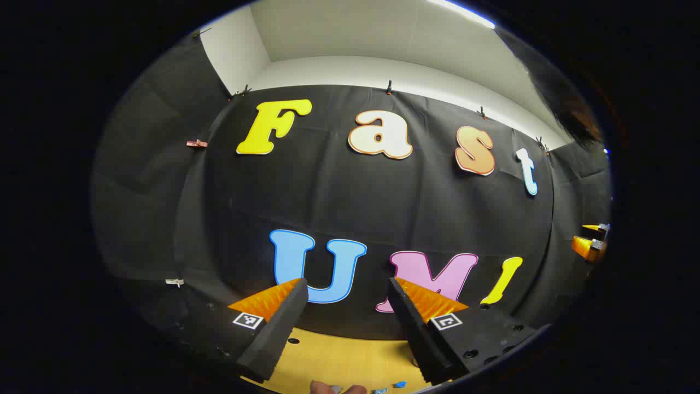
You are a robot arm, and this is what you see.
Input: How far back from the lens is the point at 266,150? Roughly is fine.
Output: 23 inches.
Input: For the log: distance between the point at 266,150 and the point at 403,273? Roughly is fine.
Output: 27 inches.
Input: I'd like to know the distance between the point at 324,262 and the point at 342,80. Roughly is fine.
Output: 39 inches.
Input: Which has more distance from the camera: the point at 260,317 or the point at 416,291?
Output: The point at 416,291.
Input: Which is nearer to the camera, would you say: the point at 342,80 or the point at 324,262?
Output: The point at 324,262.
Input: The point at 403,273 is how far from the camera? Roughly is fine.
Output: 19 inches.
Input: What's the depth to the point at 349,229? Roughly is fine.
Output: 21 inches.
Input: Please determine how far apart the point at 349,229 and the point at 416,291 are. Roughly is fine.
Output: 17 inches.
